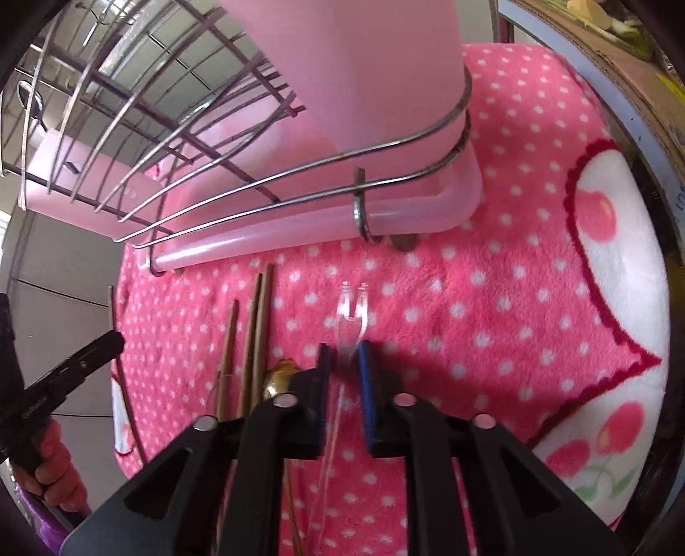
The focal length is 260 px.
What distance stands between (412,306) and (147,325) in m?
0.252

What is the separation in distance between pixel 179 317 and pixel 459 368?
20.9 centimetres

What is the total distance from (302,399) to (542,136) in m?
0.185

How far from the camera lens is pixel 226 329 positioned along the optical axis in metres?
0.163

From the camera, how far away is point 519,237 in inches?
4.22

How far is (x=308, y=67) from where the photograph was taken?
0.166 ft

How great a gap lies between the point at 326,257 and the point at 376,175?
0.060 metres

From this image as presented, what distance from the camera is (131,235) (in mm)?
146

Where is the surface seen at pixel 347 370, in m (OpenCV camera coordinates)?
(0.002, 0.044, 0.127)

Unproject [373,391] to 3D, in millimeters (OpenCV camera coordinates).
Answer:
(11, 38, 87)

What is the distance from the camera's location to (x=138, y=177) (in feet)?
0.499

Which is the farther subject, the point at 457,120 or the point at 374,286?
the point at 374,286

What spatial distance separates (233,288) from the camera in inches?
6.72

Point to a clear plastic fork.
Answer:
[351,316]

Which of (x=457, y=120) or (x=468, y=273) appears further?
(x=468, y=273)

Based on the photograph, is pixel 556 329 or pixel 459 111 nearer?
pixel 459 111

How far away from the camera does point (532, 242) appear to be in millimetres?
104

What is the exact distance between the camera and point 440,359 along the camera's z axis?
0.111m
